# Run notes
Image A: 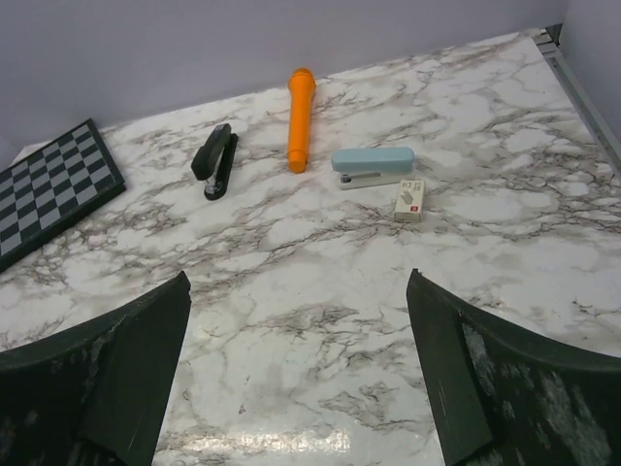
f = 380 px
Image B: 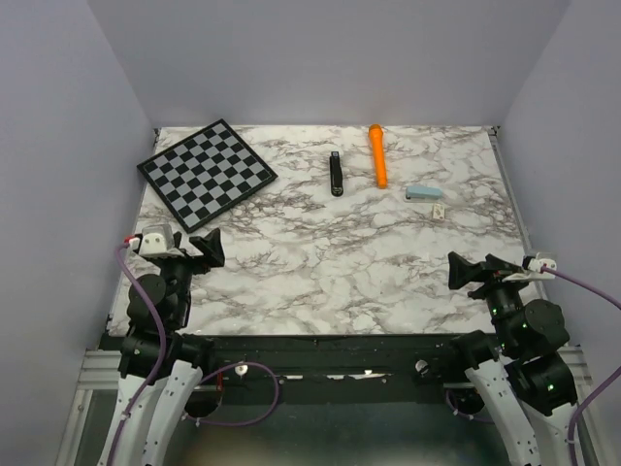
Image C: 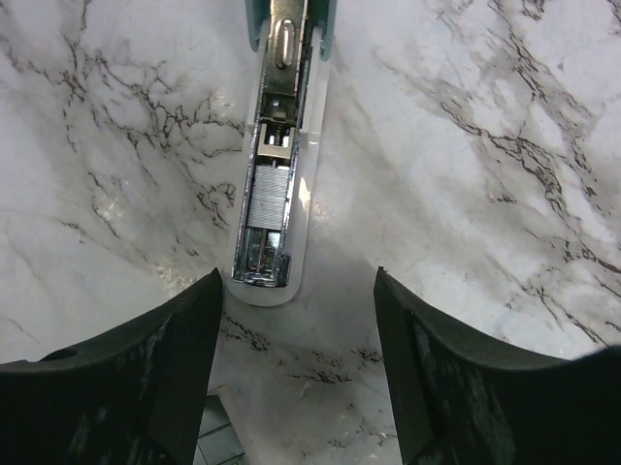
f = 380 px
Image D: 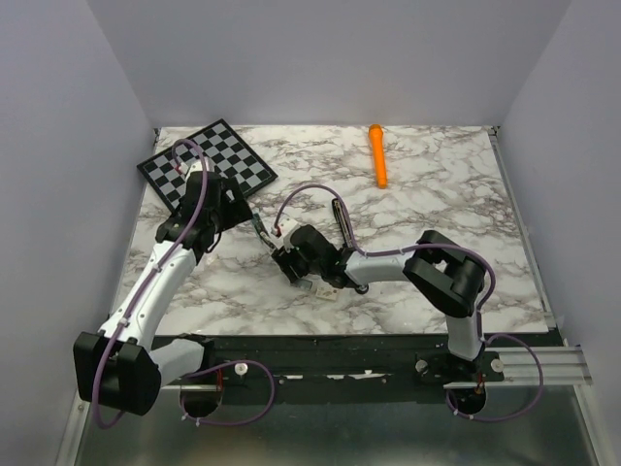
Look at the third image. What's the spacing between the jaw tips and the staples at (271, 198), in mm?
I estimate 37 millimeters.
